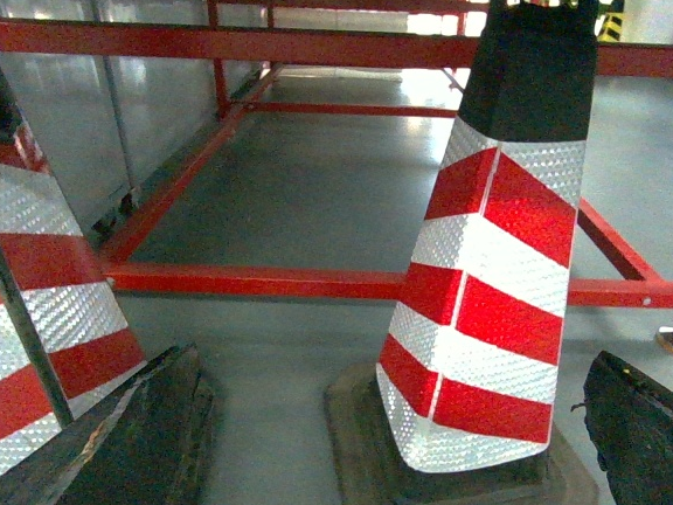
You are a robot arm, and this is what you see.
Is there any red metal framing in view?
Yes, red metal bars run across the scene.
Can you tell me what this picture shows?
A red-and-white striped cone with a black top stands on a grey floor in front of red metal bars, with another striped object at the left and dark gripper fingers at the lower edges.
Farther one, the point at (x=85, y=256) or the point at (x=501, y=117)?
the point at (x=85, y=256)
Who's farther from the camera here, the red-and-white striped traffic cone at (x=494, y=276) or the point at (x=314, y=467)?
the point at (x=314, y=467)
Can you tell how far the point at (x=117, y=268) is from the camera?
~89.6 centimeters
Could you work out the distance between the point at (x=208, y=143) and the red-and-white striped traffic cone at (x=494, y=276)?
~130.0 centimeters
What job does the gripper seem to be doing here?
Approaching a striped cone, perhaps to grasp it
